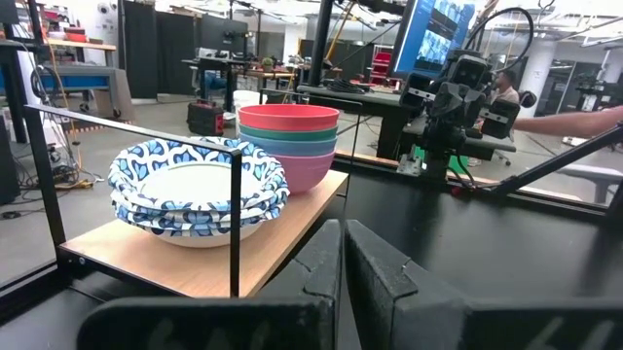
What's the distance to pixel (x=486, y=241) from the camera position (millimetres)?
497 millimetres
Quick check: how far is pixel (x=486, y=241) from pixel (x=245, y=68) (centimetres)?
426.1 centimetres
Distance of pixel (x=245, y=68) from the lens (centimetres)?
426.4 centimetres
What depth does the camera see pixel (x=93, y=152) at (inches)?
126.7 inches
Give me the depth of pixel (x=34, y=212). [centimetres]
203.0 centimetres
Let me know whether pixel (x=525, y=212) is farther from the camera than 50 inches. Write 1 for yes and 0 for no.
0
